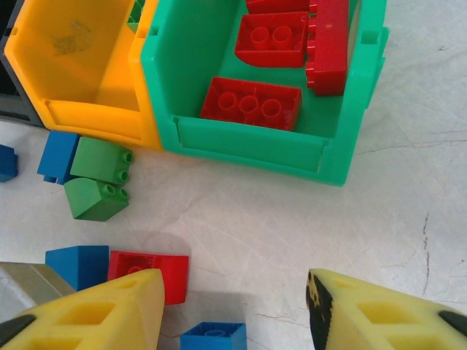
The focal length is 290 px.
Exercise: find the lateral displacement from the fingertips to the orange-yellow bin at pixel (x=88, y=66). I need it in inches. left by 5.1 in
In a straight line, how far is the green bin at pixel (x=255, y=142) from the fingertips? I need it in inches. approx. 3.7 in
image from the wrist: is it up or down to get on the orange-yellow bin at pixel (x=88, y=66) up
